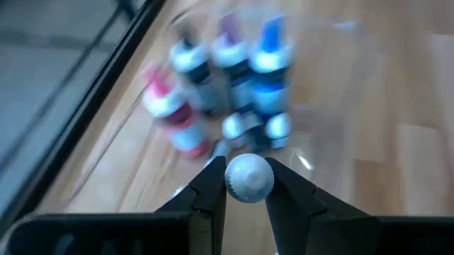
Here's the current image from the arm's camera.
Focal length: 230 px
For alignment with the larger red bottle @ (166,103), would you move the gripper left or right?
left
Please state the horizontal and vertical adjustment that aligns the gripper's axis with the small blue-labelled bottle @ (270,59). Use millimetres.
25 millimetres to the right and 45 millimetres up
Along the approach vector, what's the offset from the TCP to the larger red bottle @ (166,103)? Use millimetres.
86 millimetres
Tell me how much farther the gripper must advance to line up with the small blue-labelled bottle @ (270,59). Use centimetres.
10.4 centimetres
